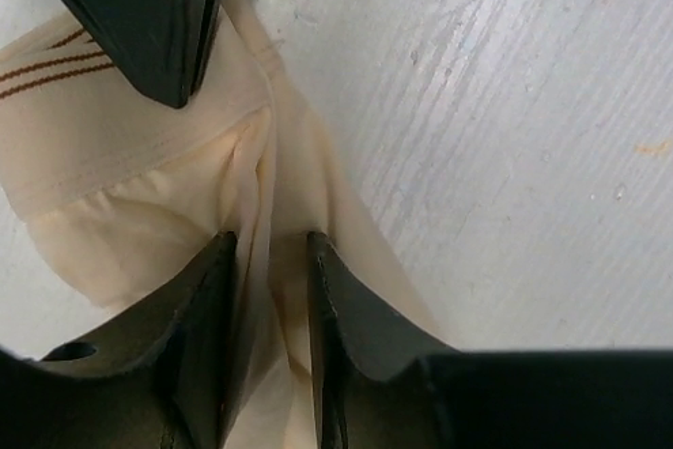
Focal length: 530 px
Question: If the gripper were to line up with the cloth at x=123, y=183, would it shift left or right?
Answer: To reach the cloth at x=123, y=183, the hand has to go left.

